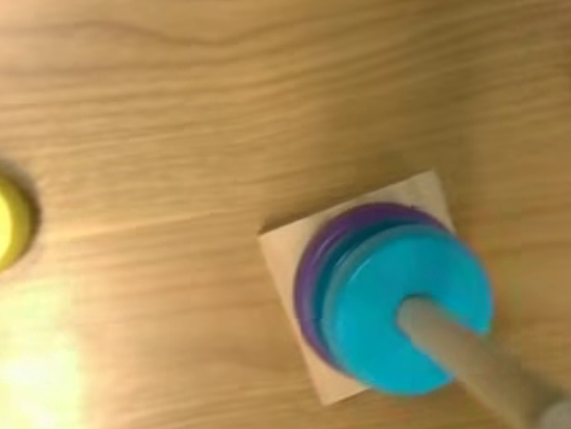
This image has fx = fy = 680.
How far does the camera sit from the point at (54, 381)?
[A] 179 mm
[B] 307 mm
[B]
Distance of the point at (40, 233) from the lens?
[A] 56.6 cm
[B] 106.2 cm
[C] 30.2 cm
[C]
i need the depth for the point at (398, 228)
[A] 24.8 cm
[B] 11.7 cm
[A]
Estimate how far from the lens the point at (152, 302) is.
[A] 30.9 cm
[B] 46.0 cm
[A]
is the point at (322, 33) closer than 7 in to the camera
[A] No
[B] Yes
[A]
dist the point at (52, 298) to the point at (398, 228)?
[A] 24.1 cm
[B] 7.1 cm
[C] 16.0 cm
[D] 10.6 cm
[C]
